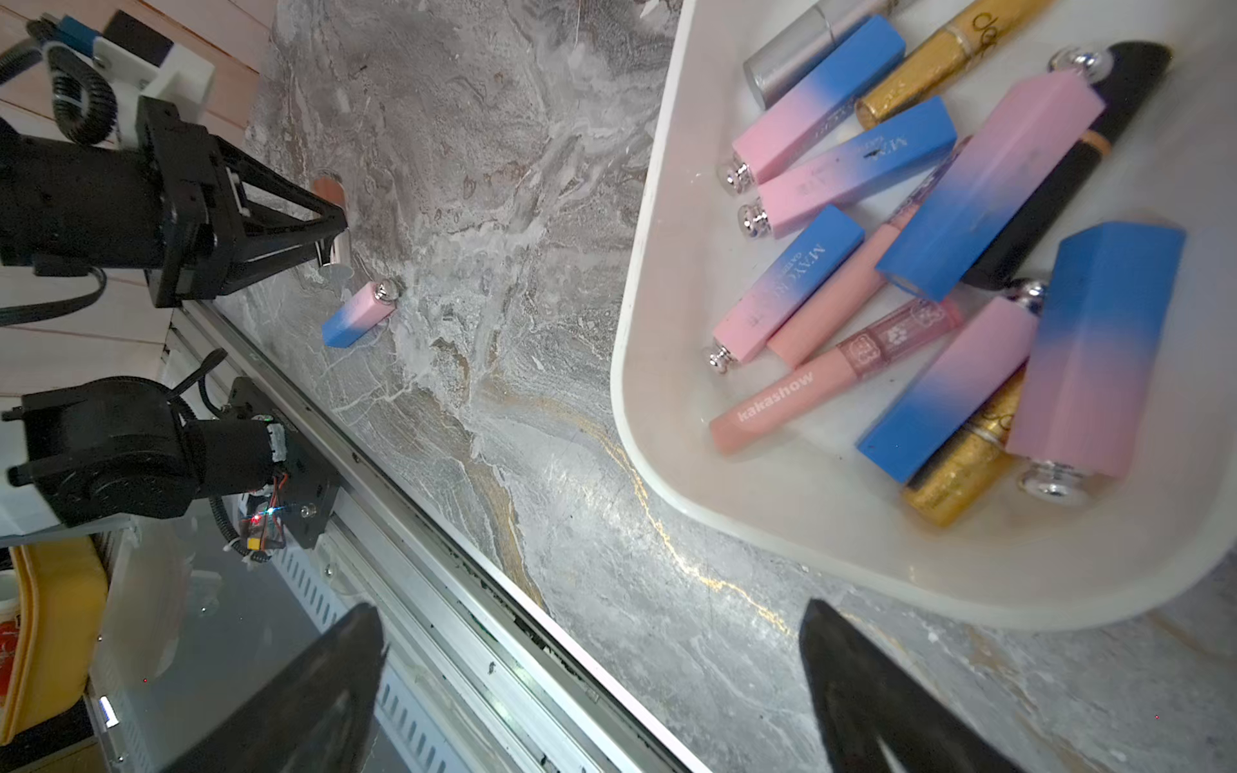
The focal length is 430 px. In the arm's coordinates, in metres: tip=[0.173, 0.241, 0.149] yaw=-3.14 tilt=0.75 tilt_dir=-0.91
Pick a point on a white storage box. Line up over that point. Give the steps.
White storage box: pixel (1033, 565)
Where the gripper would land: (735, 519)
Error right in the picture ~ 0.096 m
Error up in the picture ~ 0.004 m
Picture right, in the arm's axes = (cos(yaw), sin(yaw)) = (cos(-3.14), sin(-3.14)) = (-1.000, -0.002)
Picture up, in the arm's axes = (-sin(yaw), cos(yaw)) = (0.002, -1.000)
Move = error right * picture right + error up * picture up = 0.096 * (-1.000, -0.002) + 0.004 * (0.002, -1.000) = (-0.096, -0.004) m
New position = tip + move = (0.173, 0.241) + (-0.096, -0.004) = (0.077, 0.237) m
Distance to move = sqrt((-0.096)**2 + (-0.004)**2) = 0.096 m
Lined up already (within 0.02 m)? 0.096 >= 0.02, so no
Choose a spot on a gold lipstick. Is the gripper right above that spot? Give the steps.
Gold lipstick: pixel (951, 52)
Where the gripper would land: (735, 519)
Error right in the picture ~ 0.091 m
Error up in the picture ~ 0.179 m
Picture right, in the arm's axes = (cos(yaw), sin(yaw)) = (cos(-3.14), sin(-3.14)) = (-1.000, -0.002)
Picture up, in the arm's axes = (-sin(yaw), cos(yaw)) = (0.002, -1.000)
Move = error right * picture right + error up * picture up = 0.091 * (-1.000, -0.002) + 0.179 * (0.002, -1.000) = (-0.091, -0.179) m
New position = tip + move = (0.173, 0.241) + (-0.091, -0.179) = (0.082, 0.062) m
Distance to move = sqrt((-0.091)**2 + (-0.179)**2) = 0.201 m
Lined up (within 0.02 m)? 0.201 >= 0.02, so no
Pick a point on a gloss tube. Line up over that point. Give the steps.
Gloss tube: pixel (1050, 105)
Where the gripper would land: (735, 519)
Error right in the picture ~ 0.111 m
Error up in the picture ~ 0.141 m
Picture right, in the arm's axes = (cos(yaw), sin(yaw)) = (cos(-3.14), sin(-3.14)) = (-1.000, -0.002)
Picture up, in the arm's axes = (-sin(yaw), cos(yaw)) = (0.002, -1.000)
Move = error right * picture right + error up * picture up = 0.111 * (-1.000, -0.002) + 0.141 * (0.002, -1.000) = (-0.111, -0.141) m
New position = tip + move = (0.173, 0.241) + (-0.111, -0.141) = (0.062, 0.100) m
Distance to move = sqrt((-0.111)**2 + (-0.141)**2) = 0.179 m
Lined up already (within 0.02 m)? 0.179 >= 0.02, so no
